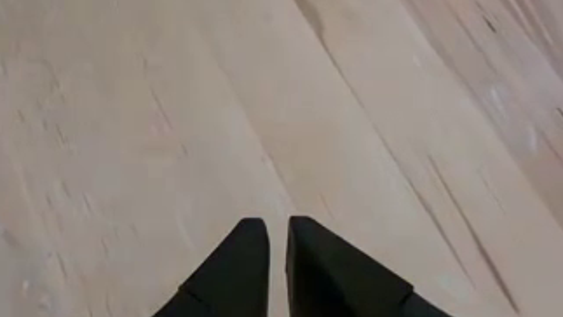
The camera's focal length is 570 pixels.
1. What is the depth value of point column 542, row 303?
roughly 21 cm
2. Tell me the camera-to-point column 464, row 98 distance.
roughly 24 cm
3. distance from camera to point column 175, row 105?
roughly 21 cm
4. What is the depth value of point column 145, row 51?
roughly 22 cm
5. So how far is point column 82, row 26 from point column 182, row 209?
roughly 9 cm
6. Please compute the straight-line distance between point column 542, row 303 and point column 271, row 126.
roughly 12 cm
